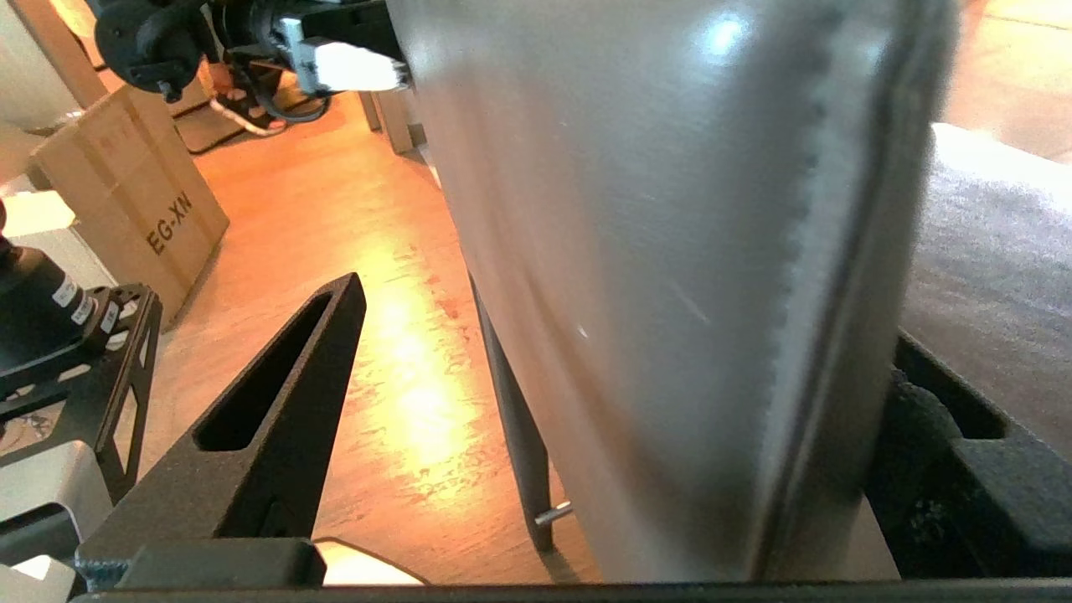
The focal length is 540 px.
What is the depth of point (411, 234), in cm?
149.1
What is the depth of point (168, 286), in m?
1.294
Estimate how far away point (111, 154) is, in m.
1.168
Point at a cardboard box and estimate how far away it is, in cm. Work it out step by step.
Position in the image: (126, 183)
Endpoints: (79, 118), (207, 273)
Size in pixels = √((207 − 79)² + (273 − 118)²) = 201 px
Actual size ≈ 46.0 cm
Distance from the camera = focal length × actual size / size in pixels = 540 × 46.0 / 201 = 123.6 cm
